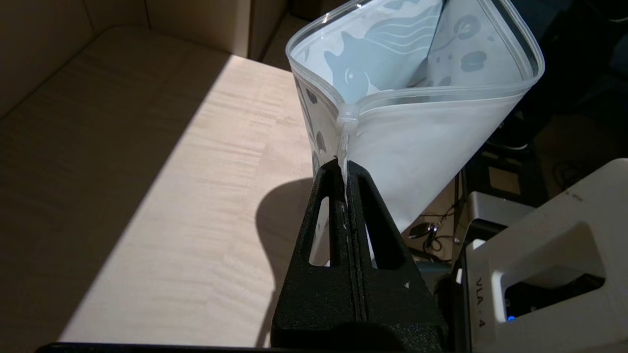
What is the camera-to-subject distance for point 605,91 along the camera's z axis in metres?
0.458

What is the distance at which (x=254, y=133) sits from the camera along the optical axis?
34.3cm

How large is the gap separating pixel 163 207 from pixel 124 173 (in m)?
0.050

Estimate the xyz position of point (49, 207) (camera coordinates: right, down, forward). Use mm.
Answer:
(-213, 22, 253)

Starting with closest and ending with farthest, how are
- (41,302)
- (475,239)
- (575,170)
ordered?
(41,302) < (475,239) < (575,170)

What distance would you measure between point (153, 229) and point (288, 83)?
0.237 metres

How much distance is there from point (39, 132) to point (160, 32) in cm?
19.2

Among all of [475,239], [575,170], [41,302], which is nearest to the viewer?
[41,302]

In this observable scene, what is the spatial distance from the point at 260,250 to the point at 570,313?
0.277m

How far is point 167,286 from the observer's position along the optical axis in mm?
239

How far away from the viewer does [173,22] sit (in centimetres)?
38.7

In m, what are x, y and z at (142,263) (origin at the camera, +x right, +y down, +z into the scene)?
(-0.133, 0.064, 0.244)

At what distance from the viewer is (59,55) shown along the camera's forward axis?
0.325m

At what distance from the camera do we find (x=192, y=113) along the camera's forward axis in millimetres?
340

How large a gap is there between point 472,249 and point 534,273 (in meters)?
0.095

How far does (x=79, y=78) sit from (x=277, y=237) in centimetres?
27.2

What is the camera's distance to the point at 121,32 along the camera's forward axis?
384 mm

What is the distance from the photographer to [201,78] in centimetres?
37.2

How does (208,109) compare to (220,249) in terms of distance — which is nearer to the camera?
(220,249)

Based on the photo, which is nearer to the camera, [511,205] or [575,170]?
[511,205]

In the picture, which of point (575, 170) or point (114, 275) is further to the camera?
point (575, 170)

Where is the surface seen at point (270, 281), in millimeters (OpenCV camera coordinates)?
(-36, 82, 259)

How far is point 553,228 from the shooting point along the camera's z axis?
32.0cm
